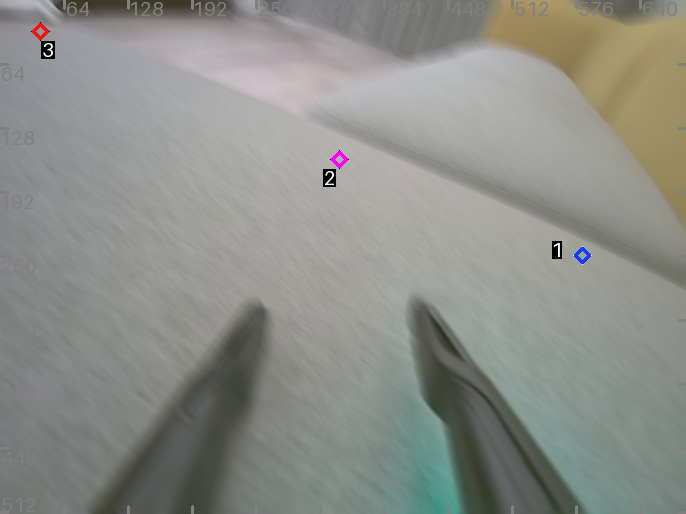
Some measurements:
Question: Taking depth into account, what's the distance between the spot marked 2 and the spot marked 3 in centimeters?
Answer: 32.0 cm

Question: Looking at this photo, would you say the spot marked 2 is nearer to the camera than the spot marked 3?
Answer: yes

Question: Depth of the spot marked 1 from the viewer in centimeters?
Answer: 21.9 cm

